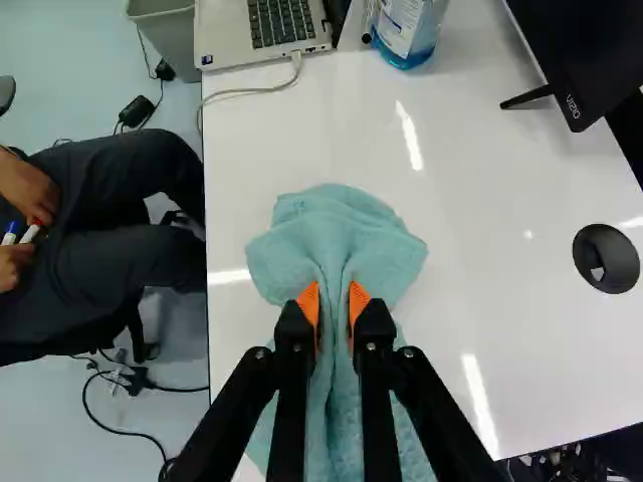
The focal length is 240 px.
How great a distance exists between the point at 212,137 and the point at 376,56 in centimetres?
28.9

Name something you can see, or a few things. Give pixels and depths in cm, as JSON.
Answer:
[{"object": "green towel", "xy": [353, 226], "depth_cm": 20.3}, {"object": "monitor", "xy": [593, 49], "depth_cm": 25.0}, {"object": "round black grommet", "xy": [605, 259], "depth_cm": 29.1}, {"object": "laptop", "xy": [263, 31], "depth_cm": 38.5}]

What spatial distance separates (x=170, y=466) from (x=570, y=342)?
1.318m

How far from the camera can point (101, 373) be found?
100.3 centimetres

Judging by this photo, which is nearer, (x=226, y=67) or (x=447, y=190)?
(x=447, y=190)

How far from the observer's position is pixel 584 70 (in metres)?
0.265

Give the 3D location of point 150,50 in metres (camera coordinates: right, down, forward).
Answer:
(-1.127, -1.246, 1.449)

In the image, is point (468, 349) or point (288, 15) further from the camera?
point (288, 15)

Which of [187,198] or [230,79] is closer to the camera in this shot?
[230,79]

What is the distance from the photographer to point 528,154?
333 millimetres

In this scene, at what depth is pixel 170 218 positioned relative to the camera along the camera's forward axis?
110.9cm

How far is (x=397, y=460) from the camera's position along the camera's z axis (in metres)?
0.080

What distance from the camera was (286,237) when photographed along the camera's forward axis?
0.201 meters

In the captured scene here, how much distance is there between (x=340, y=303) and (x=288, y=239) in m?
0.070

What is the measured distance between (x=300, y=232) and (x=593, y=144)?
44.7cm

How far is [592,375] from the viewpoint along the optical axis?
26.3 centimetres

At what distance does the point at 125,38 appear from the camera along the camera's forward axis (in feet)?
4.885

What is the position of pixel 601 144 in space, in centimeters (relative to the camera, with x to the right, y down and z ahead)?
(39.0, -15.4, 33.4)
